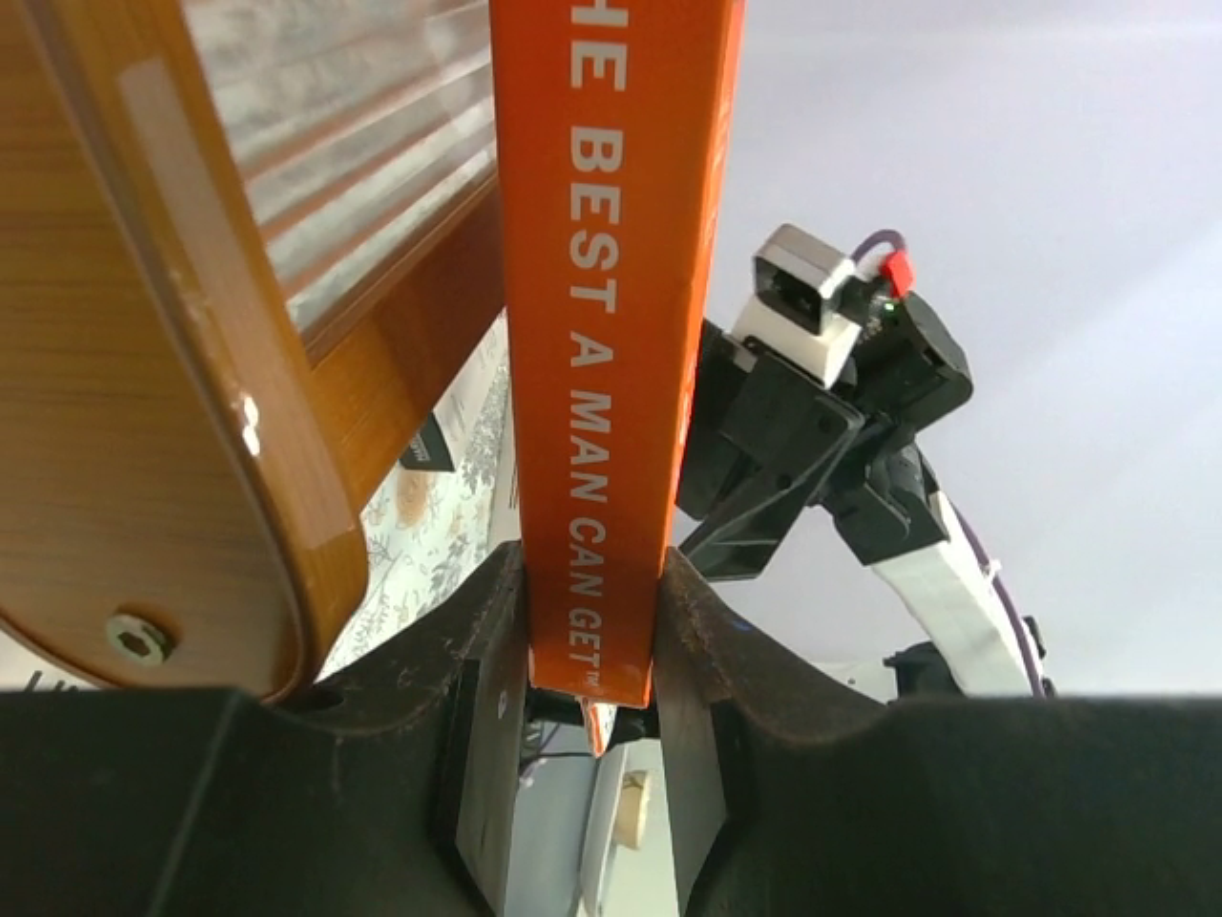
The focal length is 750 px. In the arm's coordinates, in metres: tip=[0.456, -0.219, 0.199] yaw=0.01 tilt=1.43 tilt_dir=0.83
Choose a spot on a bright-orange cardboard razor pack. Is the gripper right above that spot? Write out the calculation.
Bright-orange cardboard razor pack: pixel (613, 86)
Spot straight below the gripper: (589, 556)
Error right in the image: about -0.067 m, after correcting for the viewing angle (in raw pixels, the point is right of the landing spot)
Error up in the image: about 0.062 m
Image right, in the arm's axes = (cos(yaw), sin(yaw)) = (cos(0.01), sin(0.01)) = (1.000, 0.010)
Image up, in the arm's axes = (-sin(yaw), cos(yaw)) = (-0.010, 1.000)
Move = error right * image right + error up * image up = -0.067 * (1.000, 0.010) + 0.062 * (-0.010, 1.000) = (-0.068, 0.061) m
New position = tip + move = (0.456, -0.219) + (-0.068, 0.061) = (0.388, -0.158) m
Length of the move = sqrt((-0.068)^2 + 0.061^2) = 0.091 m
Lined up (within 0.02 m)? 0.091 >= 0.02, so no
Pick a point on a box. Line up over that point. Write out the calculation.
Box: pixel (440, 444)
Spot straight below the gripper: (589, 556)
Error right in the image: about 0.256 m, after correcting for the viewing angle (in raw pixels, the point is left of the landing spot)
Error up in the image: about 0.010 m
Image right, in the arm's axes = (cos(yaw), sin(yaw)) = (cos(0.01), sin(0.01)) = (1.000, 0.010)
Image up, in the arm's axes = (-sin(yaw), cos(yaw)) = (-0.010, 1.000)
Move = error right * image right + error up * image up = 0.256 * (1.000, 0.010) + 0.010 * (-0.010, 1.000) = (0.256, 0.013) m
New position = tip + move = (0.456, -0.219) + (0.256, 0.013) = (0.712, -0.206) m
Length of the move = sqrt(0.256^2 + 0.013^2) = 0.256 m
Lined up to begin with (within 0.02 m)? 0.256 >= 0.02, so no
